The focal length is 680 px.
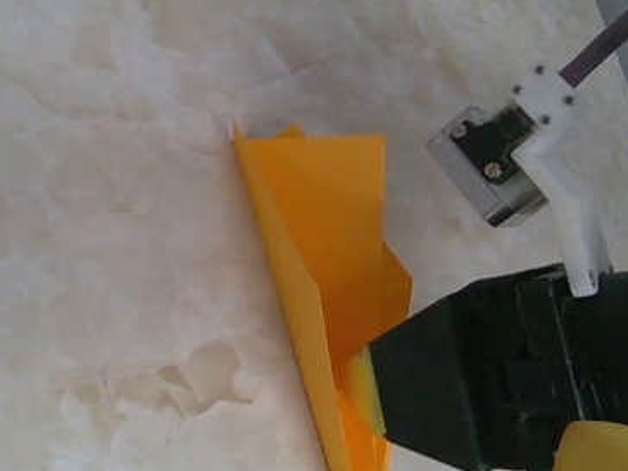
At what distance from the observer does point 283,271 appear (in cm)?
30.4

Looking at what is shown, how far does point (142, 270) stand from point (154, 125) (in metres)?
0.070

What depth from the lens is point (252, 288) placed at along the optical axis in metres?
0.308

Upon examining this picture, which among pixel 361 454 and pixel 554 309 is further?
pixel 361 454

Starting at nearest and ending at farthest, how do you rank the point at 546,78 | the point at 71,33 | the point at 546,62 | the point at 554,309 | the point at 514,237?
the point at 554,309
the point at 546,78
the point at 71,33
the point at 514,237
the point at 546,62

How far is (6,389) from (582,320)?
189mm

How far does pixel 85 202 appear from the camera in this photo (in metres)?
0.261

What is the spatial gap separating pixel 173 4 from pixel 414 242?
0.190 metres

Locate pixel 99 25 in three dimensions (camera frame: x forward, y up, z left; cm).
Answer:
(29.3, 9.5, 9.7)

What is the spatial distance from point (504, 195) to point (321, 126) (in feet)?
0.505

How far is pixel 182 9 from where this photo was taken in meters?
0.333

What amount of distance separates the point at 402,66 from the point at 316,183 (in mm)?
196

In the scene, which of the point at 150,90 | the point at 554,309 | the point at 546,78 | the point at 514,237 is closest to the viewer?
the point at 554,309

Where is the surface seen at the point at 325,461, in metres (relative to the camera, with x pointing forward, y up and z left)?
(0.305, -0.099, -0.004)

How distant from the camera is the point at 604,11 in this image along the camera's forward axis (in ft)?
2.733

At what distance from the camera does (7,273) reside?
0.752ft

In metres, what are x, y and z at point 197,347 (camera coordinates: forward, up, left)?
(0.277, -0.046, 0.048)

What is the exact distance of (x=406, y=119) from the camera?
0.441 m

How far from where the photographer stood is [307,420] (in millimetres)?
305

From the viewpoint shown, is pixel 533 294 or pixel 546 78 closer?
pixel 533 294

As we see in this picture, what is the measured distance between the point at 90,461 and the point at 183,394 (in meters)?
0.047

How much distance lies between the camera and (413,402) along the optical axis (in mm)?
253

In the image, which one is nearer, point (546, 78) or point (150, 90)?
point (546, 78)
